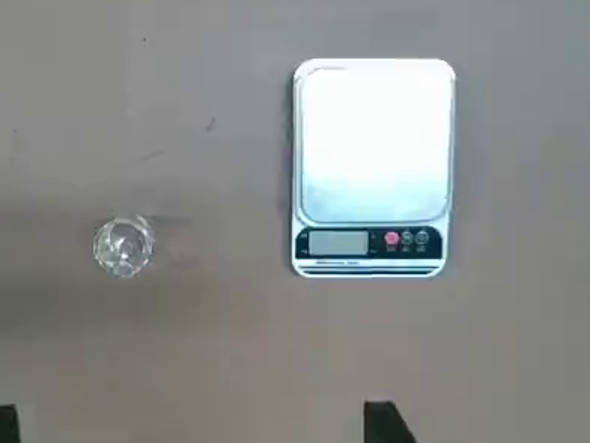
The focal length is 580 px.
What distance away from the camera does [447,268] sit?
592 millimetres

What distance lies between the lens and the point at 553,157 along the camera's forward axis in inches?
23.00

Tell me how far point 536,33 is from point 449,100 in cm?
11.4

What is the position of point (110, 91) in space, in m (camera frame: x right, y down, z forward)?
(-0.174, -0.123, 0.530)

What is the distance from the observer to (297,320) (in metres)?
0.585

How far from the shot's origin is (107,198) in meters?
0.546

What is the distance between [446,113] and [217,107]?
0.681ft

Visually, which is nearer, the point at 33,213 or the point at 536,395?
the point at 33,213

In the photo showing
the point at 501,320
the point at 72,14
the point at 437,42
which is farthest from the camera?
the point at 501,320

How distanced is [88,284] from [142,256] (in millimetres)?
61

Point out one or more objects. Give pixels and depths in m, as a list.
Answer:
- measuring cup (122, 246): 0.555 m
- white electronic scale (375, 148): 0.535 m

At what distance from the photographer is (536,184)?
0.587 meters

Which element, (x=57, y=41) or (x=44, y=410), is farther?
(x=44, y=410)

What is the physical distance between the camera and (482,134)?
574 millimetres

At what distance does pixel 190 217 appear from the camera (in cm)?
55.8

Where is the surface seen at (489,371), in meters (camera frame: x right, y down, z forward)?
(0.193, 0.150, 0.614)

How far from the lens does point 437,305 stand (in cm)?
59.7

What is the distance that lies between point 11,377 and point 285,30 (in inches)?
17.14
